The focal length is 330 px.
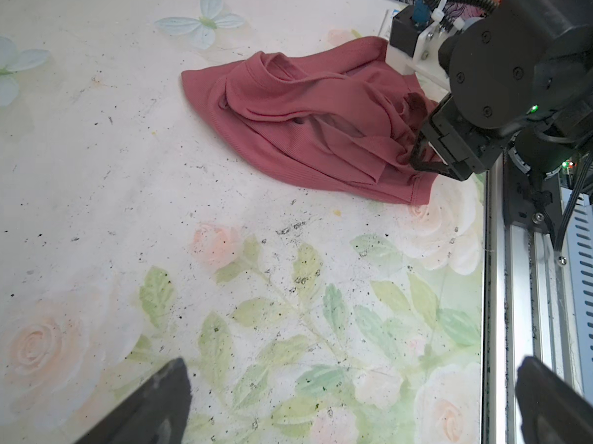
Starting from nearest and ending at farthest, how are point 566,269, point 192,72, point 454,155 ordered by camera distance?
1. point 454,155
2. point 566,269
3. point 192,72

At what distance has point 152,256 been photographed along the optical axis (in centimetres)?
35.2

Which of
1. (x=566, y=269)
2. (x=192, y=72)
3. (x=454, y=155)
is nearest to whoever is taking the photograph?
(x=454, y=155)

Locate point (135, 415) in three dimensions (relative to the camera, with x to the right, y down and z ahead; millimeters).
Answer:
(-34, 39, 84)

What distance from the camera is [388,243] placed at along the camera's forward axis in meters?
0.353

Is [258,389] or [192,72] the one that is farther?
[192,72]

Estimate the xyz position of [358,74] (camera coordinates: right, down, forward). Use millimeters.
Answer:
(85, -190, 433)

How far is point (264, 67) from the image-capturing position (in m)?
0.374

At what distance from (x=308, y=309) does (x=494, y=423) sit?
19.3cm

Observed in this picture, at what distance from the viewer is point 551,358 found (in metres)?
0.303

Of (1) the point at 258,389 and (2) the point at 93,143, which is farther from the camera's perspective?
(2) the point at 93,143

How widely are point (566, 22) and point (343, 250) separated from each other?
0.261m

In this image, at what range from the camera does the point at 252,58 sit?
381mm

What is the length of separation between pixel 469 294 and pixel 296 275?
7.10 inches

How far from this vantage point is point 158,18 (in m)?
0.481

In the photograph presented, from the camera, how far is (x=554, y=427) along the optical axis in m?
0.074

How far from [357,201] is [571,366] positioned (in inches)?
10.54

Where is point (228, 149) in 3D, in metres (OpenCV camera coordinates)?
(-0.075, -0.081, 0.402)

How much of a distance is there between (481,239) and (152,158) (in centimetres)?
37.8

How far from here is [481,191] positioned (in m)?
0.375

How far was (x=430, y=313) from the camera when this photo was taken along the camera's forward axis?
0.323 metres

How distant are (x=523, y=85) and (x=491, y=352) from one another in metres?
0.255

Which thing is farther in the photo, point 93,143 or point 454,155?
point 93,143
